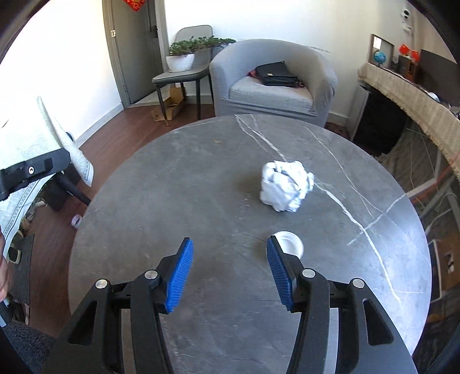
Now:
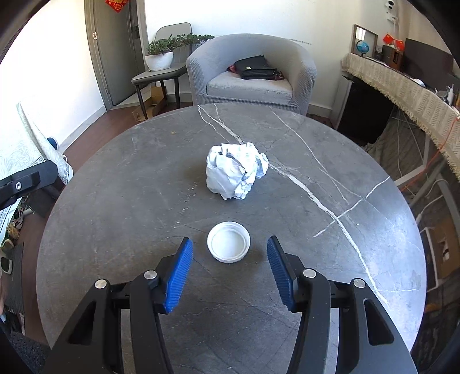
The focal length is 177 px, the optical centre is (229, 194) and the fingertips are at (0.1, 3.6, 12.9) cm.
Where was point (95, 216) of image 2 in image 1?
[143, 221]
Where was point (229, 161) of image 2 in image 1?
[285, 179]
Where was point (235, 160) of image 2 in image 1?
[290, 178]
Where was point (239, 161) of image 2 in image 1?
[293, 179]
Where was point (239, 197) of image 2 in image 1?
[291, 210]
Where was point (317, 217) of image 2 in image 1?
[349, 228]
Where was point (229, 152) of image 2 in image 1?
[283, 170]
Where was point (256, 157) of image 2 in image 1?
[306, 176]
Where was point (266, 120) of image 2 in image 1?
[301, 136]
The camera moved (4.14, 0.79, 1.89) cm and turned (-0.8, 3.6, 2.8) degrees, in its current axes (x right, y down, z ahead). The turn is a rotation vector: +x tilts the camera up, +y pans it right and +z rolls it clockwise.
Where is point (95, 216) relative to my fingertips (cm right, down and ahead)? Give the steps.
Match in image 1: (143, 221)
Lens distortion: too large to triangulate
Estimated depth ≈ 14.7 cm
Right of the camera ≈ -14.3 cm
Down from the camera ≈ 2.4 cm
From the fingertips = (right, down, depth) - fingertips = (-14.3, 2.4, 14.7) - (0.1, 3.6, 12.9) = (-14.4, -1.2, 1.8) cm
Is that point where the fingertips would close? no
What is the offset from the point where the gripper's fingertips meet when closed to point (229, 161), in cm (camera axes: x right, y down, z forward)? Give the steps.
Match in image 1: (285, 179)
Lens distortion: small
Corrected for the turn = (285, 179) rotated by (0.8, -3.6, -2.8) degrees = (272, 174)
Disparity in x = 272 - 229 = 43 px
Pixels from centre = 272 - 229 = 43 px
Depth = (focal length × move right - pixels from centre × move ahead) / disparity = (177 × 4.14 - 43 × 1.89) / 43 = (732.78 - 81.27) / 43 = 651.51 / 43 = 15.2 cm
Right of the camera = (x - centre x) × depth / focal length = (229 - 229) × 15.2 / 177 = 0.0 cm
Down from the camera = (y - centre y) × depth / focal length = (161 - 194) × 15.2 / 177 = -2.8 cm
From the fingertips = (right, down, depth) - fingertips = (0.0, -2.8, 15.2) - (0.1, 3.6, 12.9) = (-0.1, -6.4, 2.3) cm
Is that point where the fingertips would close? no
